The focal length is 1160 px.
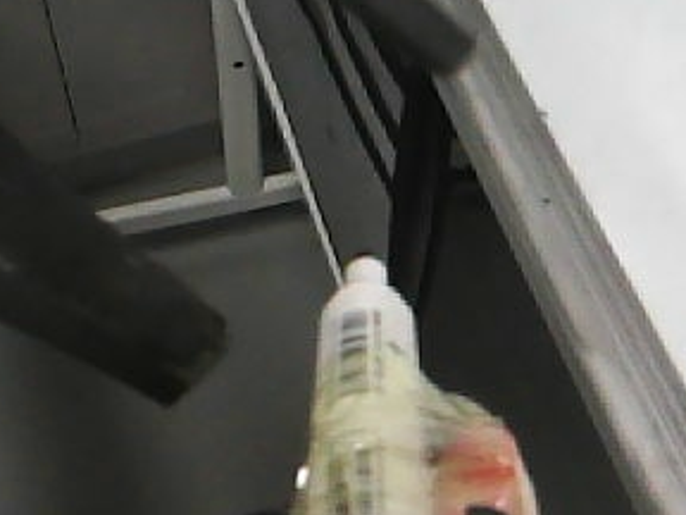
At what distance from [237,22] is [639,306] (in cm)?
90.0

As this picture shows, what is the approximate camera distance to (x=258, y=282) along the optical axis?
1335mm

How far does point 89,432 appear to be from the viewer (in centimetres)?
126.1

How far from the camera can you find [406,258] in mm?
599

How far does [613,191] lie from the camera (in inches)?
11.27

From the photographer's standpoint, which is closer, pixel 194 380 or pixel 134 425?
pixel 194 380

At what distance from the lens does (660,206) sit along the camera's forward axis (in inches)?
10.82

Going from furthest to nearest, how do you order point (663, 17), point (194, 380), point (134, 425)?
point (134, 425), point (663, 17), point (194, 380)

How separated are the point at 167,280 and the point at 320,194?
2.191 ft

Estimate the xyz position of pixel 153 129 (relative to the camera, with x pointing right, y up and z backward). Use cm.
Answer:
(-20.7, 13.9, -128.9)

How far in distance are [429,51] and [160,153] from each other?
1196 millimetres

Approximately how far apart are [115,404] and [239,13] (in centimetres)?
48.2

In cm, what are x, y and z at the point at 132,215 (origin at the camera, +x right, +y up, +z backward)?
(-23.8, 4.7, -133.1)

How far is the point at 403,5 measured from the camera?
0.140m

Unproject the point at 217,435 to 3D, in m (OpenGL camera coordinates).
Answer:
(-0.133, -0.190, -1.248)

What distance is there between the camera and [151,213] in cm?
133.3

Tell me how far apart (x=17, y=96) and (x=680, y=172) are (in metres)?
1.066

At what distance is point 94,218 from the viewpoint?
0.125 m

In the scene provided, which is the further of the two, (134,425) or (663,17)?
(134,425)

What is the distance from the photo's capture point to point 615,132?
0.290 metres

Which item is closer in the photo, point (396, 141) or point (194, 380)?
point (194, 380)

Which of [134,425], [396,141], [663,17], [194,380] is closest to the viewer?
[194,380]

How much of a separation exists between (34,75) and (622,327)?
1.040 meters
